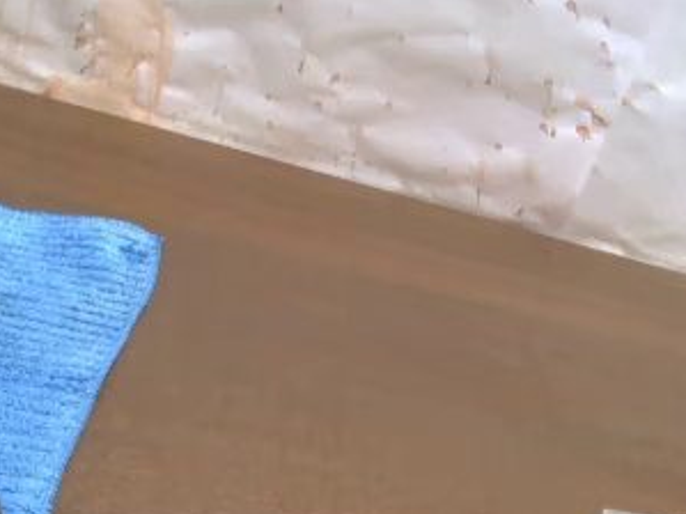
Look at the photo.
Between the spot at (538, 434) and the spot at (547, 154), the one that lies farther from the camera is the spot at (547, 154).
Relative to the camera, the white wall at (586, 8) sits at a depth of 58cm.
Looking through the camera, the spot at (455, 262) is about 56cm away.
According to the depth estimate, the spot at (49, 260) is 40cm from the camera.
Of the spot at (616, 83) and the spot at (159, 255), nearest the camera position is the spot at (159, 255).
